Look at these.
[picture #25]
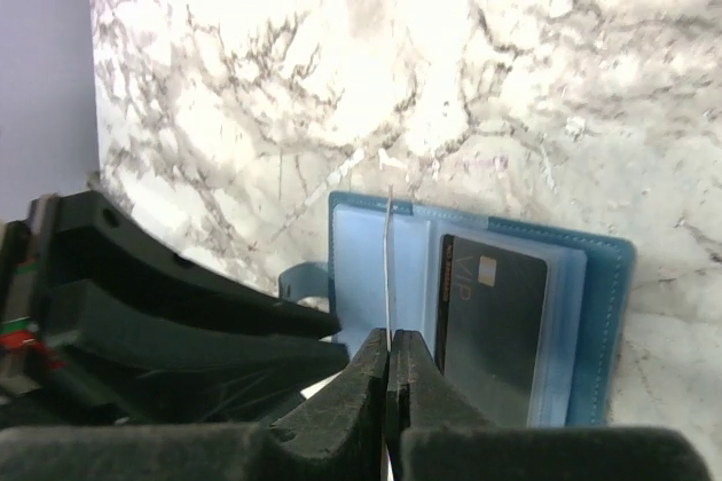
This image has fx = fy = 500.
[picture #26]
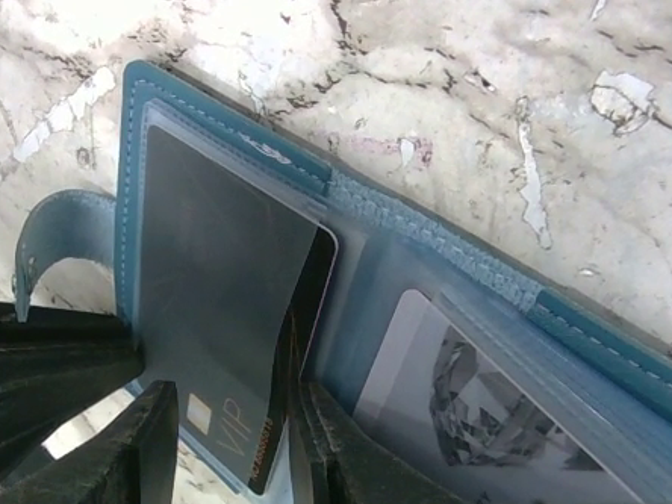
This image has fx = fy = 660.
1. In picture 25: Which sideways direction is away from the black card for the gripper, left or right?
Left
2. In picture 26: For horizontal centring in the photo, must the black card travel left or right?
Right
